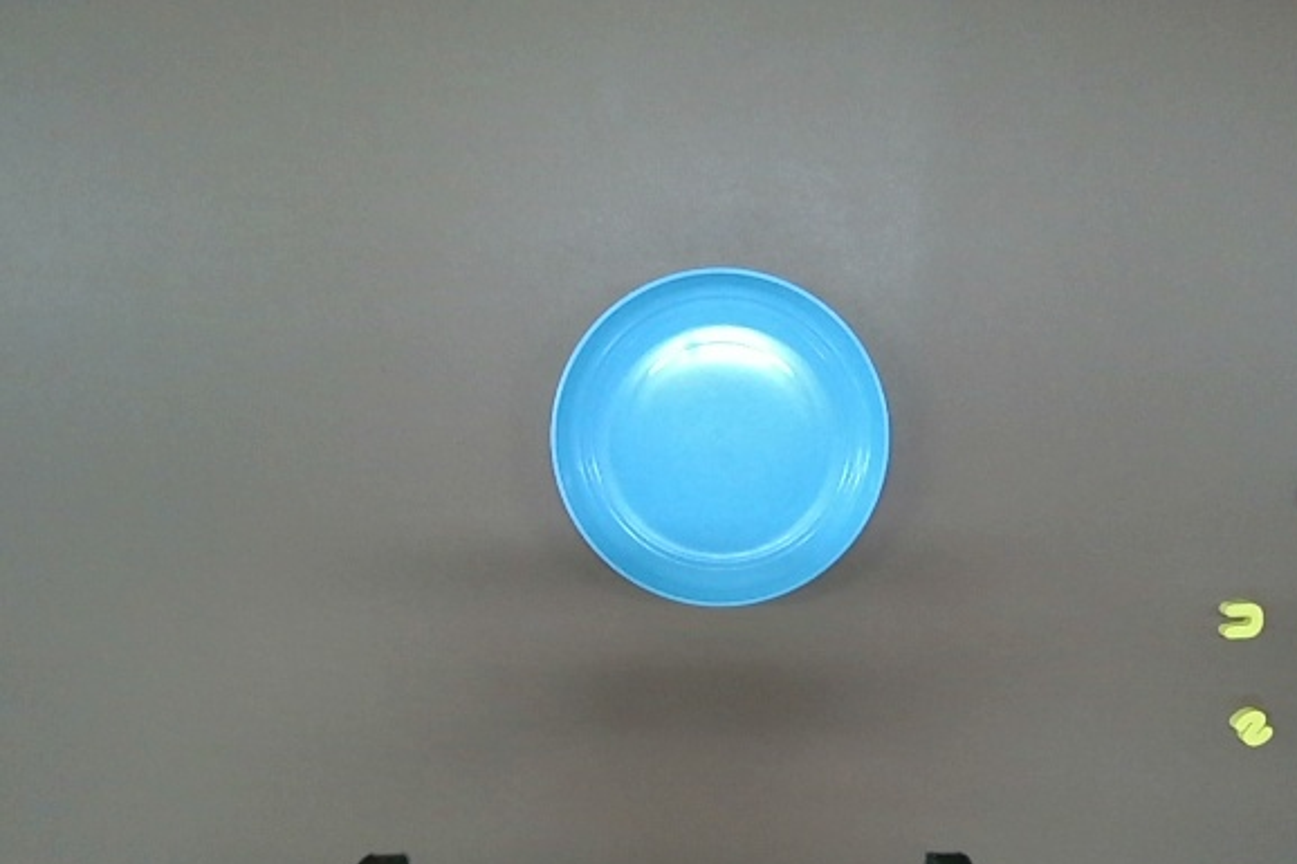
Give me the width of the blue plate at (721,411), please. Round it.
19 cm
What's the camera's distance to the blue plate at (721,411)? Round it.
52 cm
